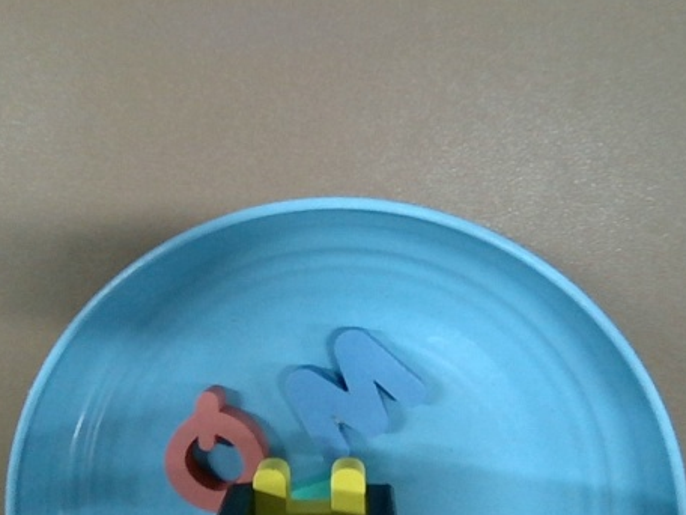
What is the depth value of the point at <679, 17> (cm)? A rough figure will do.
17cm

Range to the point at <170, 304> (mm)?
171mm

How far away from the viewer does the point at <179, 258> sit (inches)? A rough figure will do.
6in

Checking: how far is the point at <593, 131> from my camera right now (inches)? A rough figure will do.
7in

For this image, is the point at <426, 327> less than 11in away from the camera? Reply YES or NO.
YES

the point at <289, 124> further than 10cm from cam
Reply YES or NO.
YES

